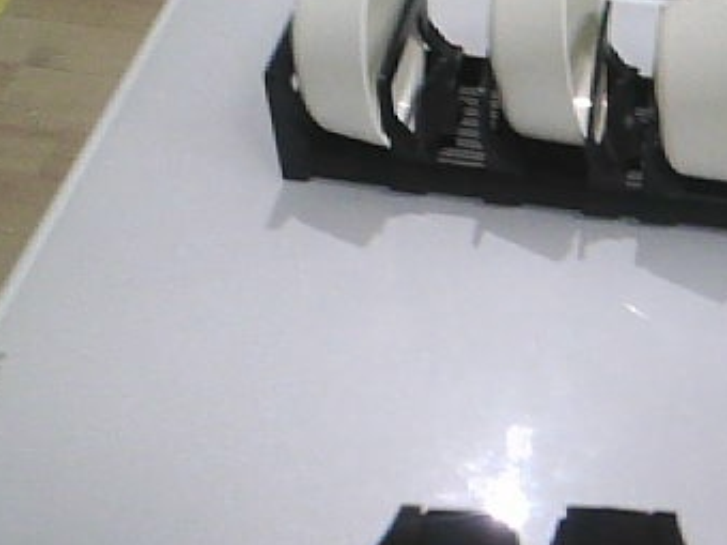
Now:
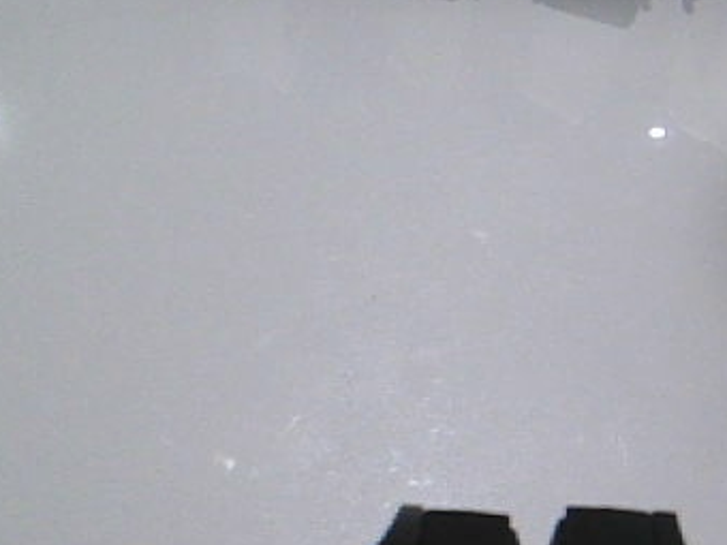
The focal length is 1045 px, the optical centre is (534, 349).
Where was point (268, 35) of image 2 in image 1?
[381, 302]
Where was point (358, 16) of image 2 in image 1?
[466, 279]
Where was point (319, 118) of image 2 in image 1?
[424, 414]
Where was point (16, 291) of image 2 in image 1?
out of view
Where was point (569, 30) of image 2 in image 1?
[669, 305]
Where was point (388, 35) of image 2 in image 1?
[494, 305]
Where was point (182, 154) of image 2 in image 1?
[297, 457]
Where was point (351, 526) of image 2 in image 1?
out of view
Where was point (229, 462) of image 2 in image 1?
out of view
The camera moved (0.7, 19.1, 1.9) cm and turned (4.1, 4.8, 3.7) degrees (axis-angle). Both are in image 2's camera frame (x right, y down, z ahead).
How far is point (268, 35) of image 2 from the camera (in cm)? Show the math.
In image 1: (381, 302)
Lens distortion: small
Corrected for the turn = (381, 302) rotated by (-4.1, -4.8, -3.7) degrees = (290, 390)
Shift in y = 390 - 35 = 355 px
Pixels from centre = 390 - 349 = 41 px
Depth = (focal length × move down - pixels from centre × move ahead) / shift = (1045 × 19.1 - 41 × 1.9) / 355 = (19959.5 - 77.9) / 355 = 19881.6 / 355 = 56.0 cm
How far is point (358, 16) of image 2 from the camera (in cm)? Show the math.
In image 1: (466, 279)
Lens distortion: small
Corrected for the turn = (466, 279) rotated by (-4.1, -4.8, -3.7) degrees = (376, 361)
Shift in y = 361 - 16 = 345 px
Pixels from centre = 361 - 349 = 12 px
Depth = (focal length × move down - pixels from centre × move ahead) / shift = (1045 × 19.1 - 12 × 1.9) / 345 = (19959.5 - 22.8) / 345 = 19936.7 / 345 = 57.8 cm
